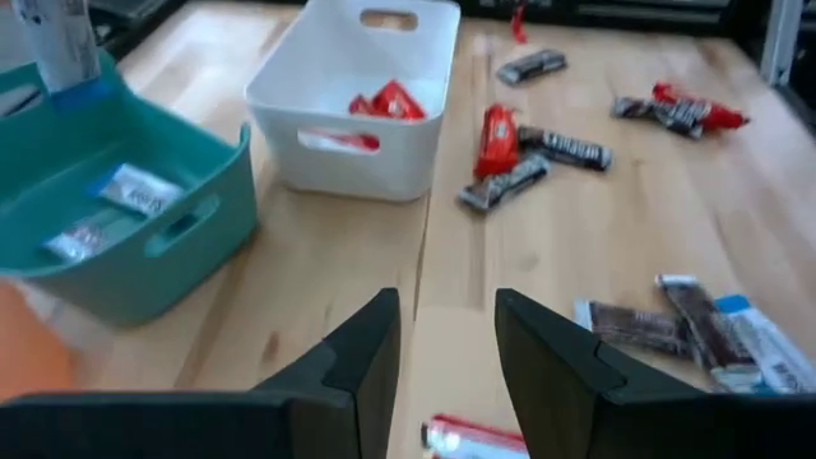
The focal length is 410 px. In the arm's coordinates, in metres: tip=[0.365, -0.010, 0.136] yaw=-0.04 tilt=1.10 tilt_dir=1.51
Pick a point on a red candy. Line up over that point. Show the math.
Red candy: pixel (472, 437)
Spot straight below the gripper: (421, 454)
Offset right in the image ≈ 0.026 m
Offset up in the image ≈ 0.006 m
Image right, in the arm's axes = (cos(yaw), sin(yaw)) = (cos(-0.04), sin(-0.04)) = (0.999, -0.040)
Image up, in the arm's axes = (-sin(yaw), cos(yaw)) = (0.040, 0.999)
Move = offset right × image right + offset up × image up = 0.026 × (0.999, -0.040) + 0.006 × (0.040, 0.999) = (0.026, 0.005) m
Target = tip + move = (0.365, -0.010) + (0.026, 0.005) = (0.391, -0.005) m
Distance to move = √(0.026² + 0.005²) = 0.026 m
Lined up already (within 0.02 m)? 0.026 ≥ 0.02, so no
